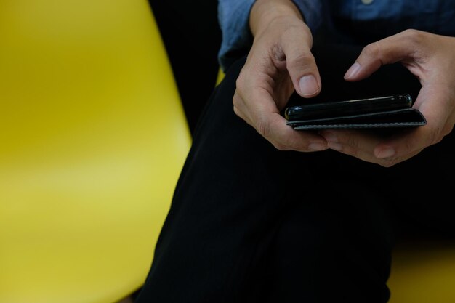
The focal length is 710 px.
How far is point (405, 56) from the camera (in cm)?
88.5
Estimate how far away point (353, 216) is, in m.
0.892
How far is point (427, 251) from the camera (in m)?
0.994
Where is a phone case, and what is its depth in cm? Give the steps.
Position in the image: (356, 114)
Edges: (285, 115), (420, 112)
Apparent span = √((420 − 285)² + (115 − 112)²) = 135 px
True span ≈ 13.8 cm
Depth = focal length × true span ÷ apparent span = 710 × 13.8 ÷ 135 = 72.6 cm
